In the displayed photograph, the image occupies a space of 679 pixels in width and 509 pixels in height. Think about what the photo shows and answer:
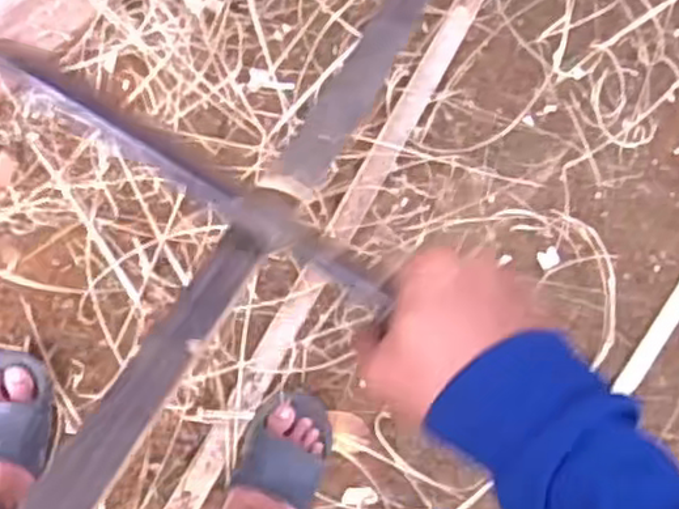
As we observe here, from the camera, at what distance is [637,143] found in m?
1.344

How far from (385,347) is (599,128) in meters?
1.009

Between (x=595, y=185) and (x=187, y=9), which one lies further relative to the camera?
(x=595, y=185)

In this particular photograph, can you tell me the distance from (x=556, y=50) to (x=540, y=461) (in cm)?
104.1

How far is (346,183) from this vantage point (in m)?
1.264

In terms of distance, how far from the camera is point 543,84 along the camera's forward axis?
1.312 meters

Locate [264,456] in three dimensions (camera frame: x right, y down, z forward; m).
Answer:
(-0.102, 0.285, 1.249)

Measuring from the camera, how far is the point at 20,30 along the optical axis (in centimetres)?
118.6

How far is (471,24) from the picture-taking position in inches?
50.67

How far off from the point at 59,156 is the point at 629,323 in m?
0.869

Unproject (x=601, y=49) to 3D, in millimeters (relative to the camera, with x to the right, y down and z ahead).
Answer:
(402, -314, 1331)

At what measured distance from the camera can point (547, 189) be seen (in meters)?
1.326

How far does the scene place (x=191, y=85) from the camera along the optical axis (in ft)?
4.044

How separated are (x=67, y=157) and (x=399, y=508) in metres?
0.676

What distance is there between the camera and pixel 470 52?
50.85 inches

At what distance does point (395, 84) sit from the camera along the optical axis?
127.7 centimetres

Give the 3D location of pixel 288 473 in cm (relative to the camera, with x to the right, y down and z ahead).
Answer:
(-7.0, 31.0, 125.2)

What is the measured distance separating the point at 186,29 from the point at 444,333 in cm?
90.6

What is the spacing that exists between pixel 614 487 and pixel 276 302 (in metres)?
0.913
